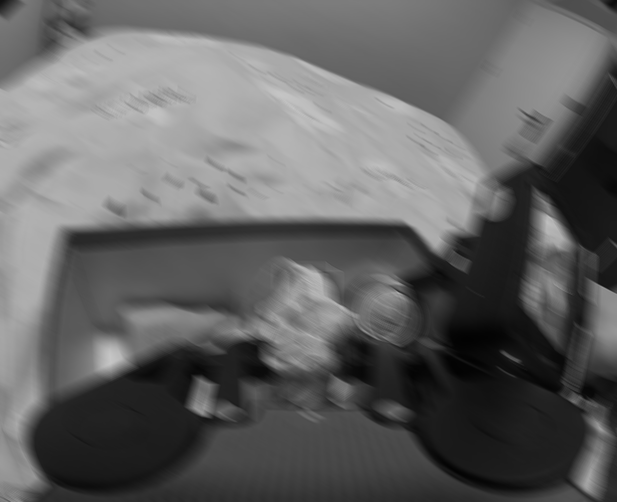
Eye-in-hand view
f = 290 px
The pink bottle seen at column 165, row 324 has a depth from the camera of 19 cm.
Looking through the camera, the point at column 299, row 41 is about 153 cm away.
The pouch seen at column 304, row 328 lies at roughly 11 cm from the camera.
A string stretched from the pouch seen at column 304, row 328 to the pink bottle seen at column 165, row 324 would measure 13 cm.
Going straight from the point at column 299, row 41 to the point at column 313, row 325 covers 204 cm.
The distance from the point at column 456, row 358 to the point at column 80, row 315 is 22 cm.
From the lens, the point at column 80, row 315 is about 15 cm away.
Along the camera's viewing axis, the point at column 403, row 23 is 148 cm out.
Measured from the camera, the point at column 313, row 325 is 11 cm away.
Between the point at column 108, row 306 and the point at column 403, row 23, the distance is 231 cm.
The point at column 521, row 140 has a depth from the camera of 160 cm.
